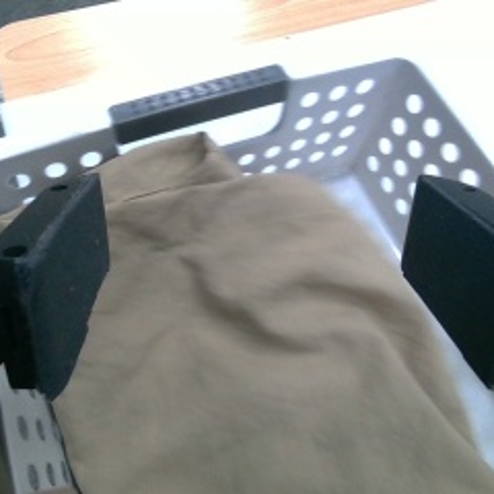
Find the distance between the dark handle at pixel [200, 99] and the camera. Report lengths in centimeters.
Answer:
It's 18.3 centimeters away.
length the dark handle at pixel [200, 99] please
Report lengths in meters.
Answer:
About 0.077 meters, I think.
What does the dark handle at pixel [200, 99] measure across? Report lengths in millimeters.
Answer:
Best guess: 15 millimeters.
